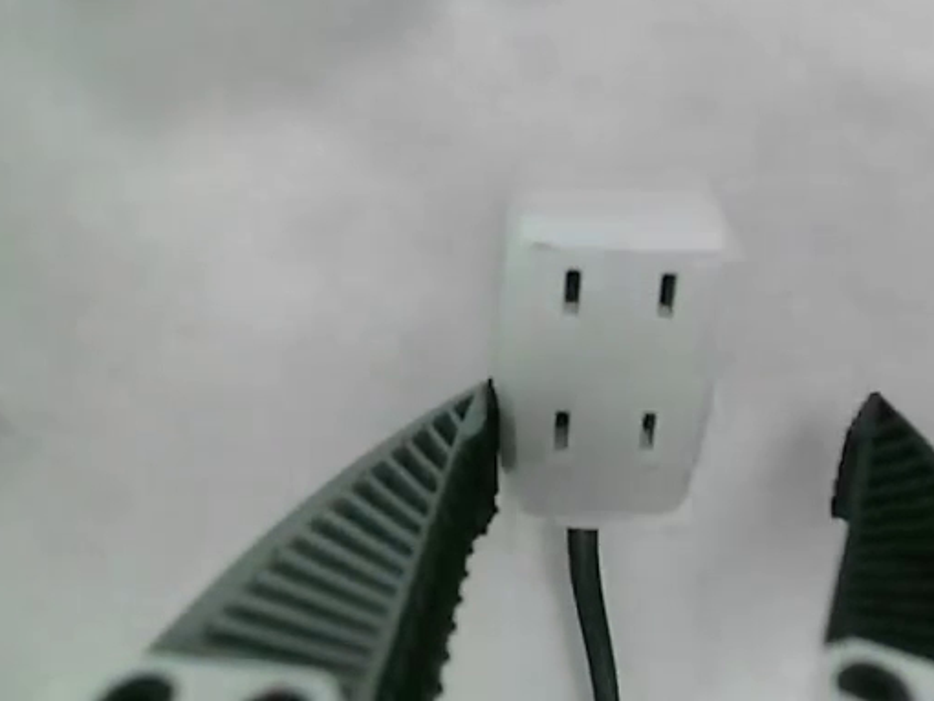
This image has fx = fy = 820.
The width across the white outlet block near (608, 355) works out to 3.1 cm.
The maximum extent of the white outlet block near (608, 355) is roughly 5.1 cm.
